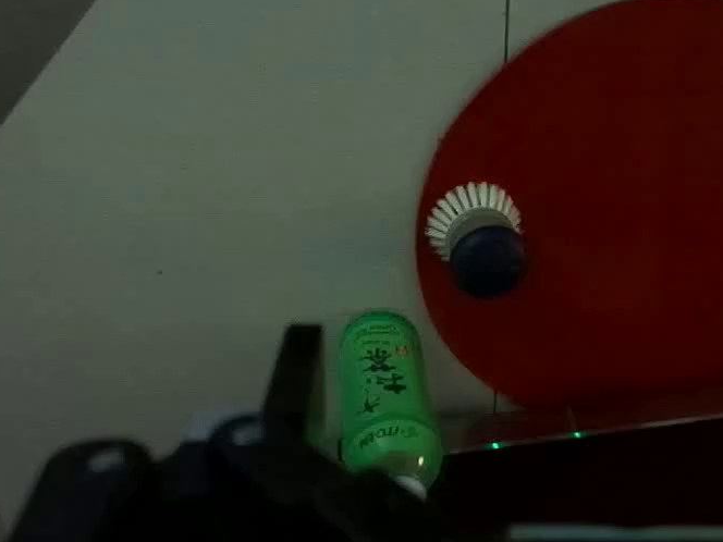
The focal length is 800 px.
### What's the camera depth reading for point (101, 214)? Answer in a sentence.
It's about 0.611 m away.

### What's the camera depth reading for point (482, 7)? Answer in a sentence.
It's about 0.551 m away.

### What's the camera depth reading for point (519, 390)? Answer in a sentence.
It's about 0.691 m away.

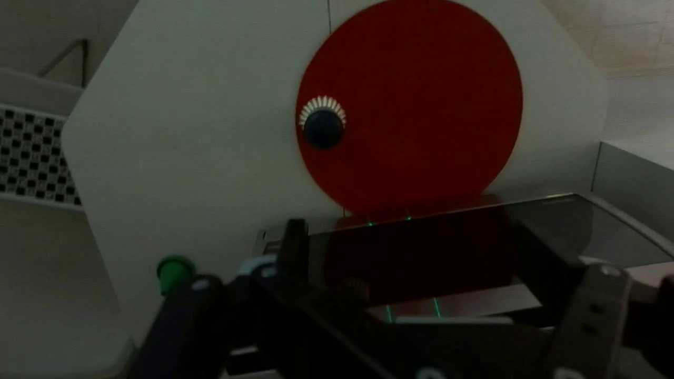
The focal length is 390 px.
### What's the camera depth reading for point (179, 67)? Answer in a sentence.
It's about 0.591 m away.

### What's the camera depth reading for point (218, 30)? Answer in a sentence.
It's about 0.572 m away.

### What's the camera depth reading for point (261, 57)? Answer in a sentence.
It's about 0.588 m away.

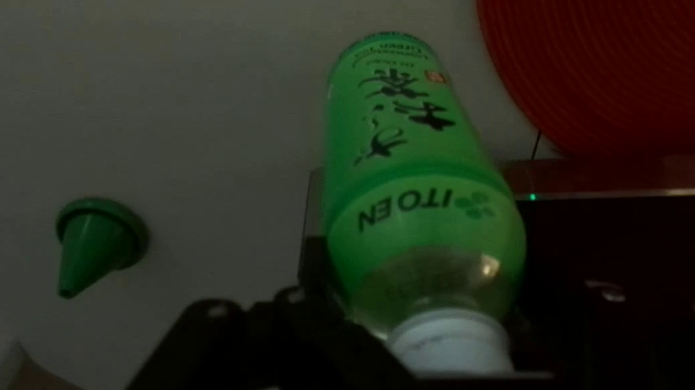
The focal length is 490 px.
### What's the camera depth reading for point (19, 370)? Answer in a sentence.
It's about 0.486 m away.

### What's the camera depth reading for point (197, 5)? Answer in a sentence.
It's about 0.291 m away.

### What's the camera depth reading for point (667, 84)? Answer in a sentence.
It's about 0.307 m away.

